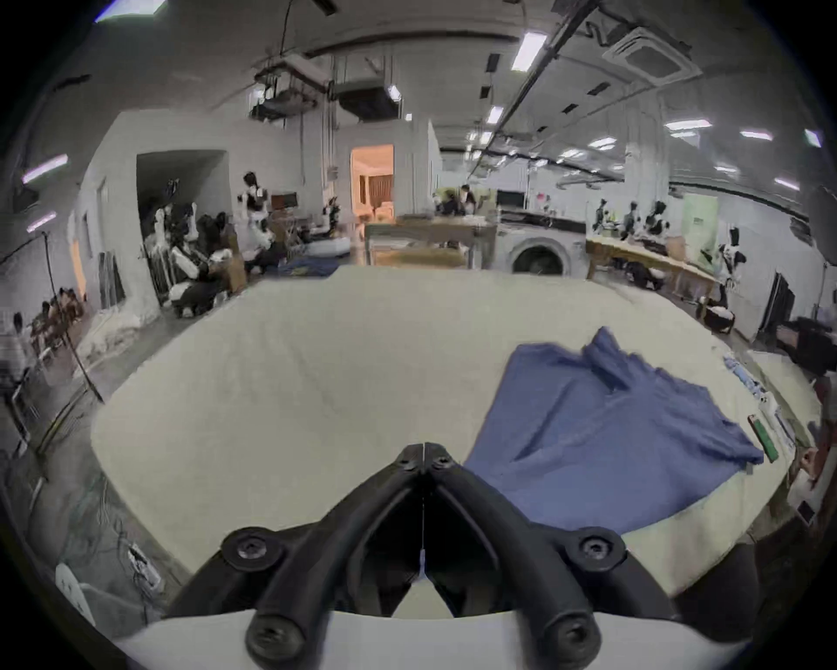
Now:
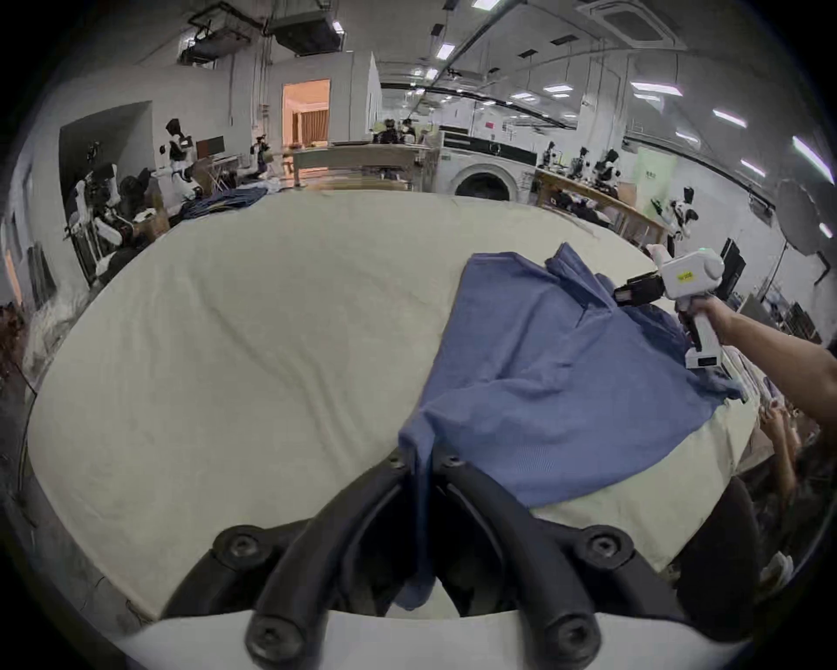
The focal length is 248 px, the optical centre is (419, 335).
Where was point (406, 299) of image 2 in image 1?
[460, 383]
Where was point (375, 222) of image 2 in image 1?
[438, 306]
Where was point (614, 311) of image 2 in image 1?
[636, 392]
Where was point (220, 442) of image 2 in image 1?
[312, 473]
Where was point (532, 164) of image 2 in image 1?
[583, 233]
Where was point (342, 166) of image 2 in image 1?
[408, 237]
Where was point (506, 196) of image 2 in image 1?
[560, 268]
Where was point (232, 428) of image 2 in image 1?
[323, 465]
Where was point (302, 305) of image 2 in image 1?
[379, 382]
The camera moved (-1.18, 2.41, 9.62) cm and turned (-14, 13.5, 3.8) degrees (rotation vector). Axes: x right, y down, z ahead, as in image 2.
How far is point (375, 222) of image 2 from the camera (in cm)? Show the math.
In image 1: (438, 306)
Lens distortion: too large to triangulate
Depth ≈ 51.7 cm
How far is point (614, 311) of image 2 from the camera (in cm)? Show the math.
In image 1: (636, 392)
Lens distortion: too large to triangulate
Depth ≈ 32.6 cm
